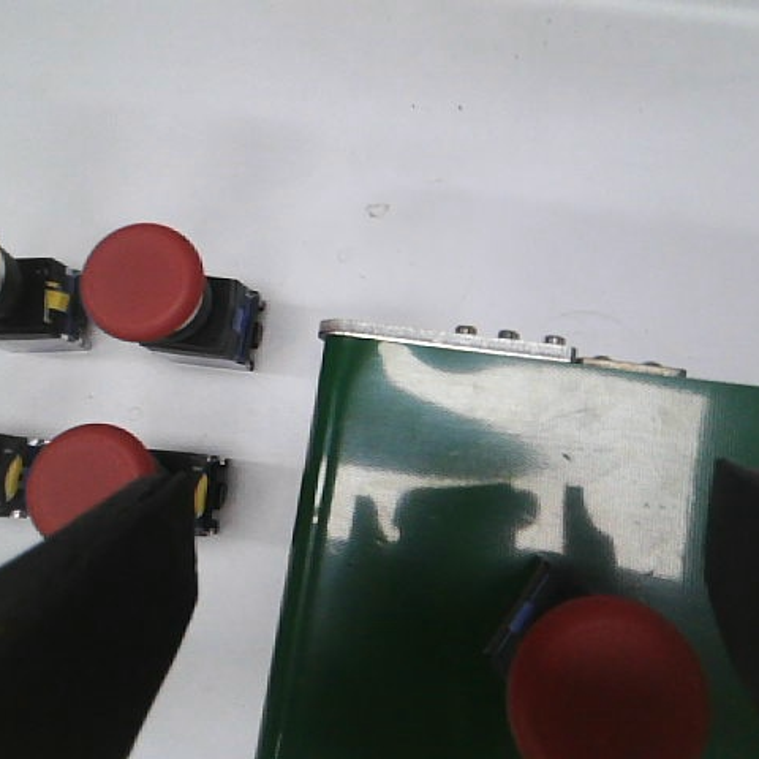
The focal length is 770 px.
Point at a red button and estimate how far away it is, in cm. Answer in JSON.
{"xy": [143, 275], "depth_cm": 24.0}
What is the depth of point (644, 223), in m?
0.32
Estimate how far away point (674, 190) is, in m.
0.32
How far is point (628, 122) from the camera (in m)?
0.33
